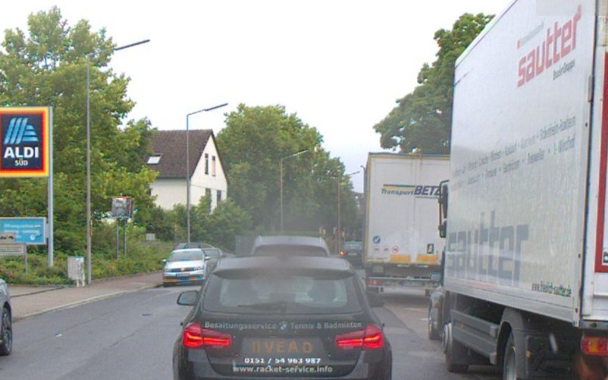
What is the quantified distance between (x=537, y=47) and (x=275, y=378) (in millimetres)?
3564

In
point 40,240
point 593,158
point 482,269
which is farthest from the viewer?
point 40,240

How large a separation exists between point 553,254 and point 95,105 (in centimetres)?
4700

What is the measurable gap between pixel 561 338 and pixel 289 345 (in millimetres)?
2647

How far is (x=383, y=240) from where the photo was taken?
32.4 meters

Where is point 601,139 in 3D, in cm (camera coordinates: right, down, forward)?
(196, -31, 812)

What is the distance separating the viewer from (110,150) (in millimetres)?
57990

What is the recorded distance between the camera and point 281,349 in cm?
890

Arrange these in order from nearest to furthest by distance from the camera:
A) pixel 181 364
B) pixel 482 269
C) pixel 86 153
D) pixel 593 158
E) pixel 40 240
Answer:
1. pixel 593 158
2. pixel 181 364
3. pixel 482 269
4. pixel 40 240
5. pixel 86 153

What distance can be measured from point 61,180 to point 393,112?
69.2 ft

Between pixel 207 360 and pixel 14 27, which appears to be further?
pixel 14 27

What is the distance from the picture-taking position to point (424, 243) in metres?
32.4

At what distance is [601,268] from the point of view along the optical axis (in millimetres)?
7862

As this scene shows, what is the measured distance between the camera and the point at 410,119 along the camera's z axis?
6264cm

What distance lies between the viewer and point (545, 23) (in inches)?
399

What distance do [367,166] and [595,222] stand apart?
24.3 meters

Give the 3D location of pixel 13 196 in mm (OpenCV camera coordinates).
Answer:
(-12570, 252, 52822)

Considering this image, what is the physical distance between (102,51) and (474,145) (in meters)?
44.9

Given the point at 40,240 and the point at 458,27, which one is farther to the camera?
the point at 458,27

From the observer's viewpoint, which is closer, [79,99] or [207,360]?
[207,360]

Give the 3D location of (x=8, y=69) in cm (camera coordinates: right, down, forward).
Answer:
(-1339, -519, 5548)

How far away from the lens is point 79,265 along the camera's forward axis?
4386 centimetres

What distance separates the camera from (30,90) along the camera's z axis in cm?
5475
